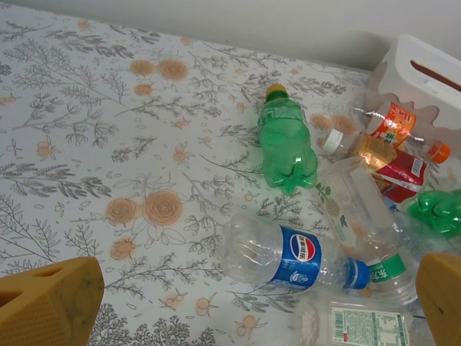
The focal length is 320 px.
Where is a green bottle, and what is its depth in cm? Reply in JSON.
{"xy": [290, 163], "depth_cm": 33.5}
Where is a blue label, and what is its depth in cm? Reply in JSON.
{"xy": [299, 266], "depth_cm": 28.5}
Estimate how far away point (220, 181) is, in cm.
36.9
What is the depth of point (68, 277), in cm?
7.9
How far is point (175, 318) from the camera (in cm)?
28.4
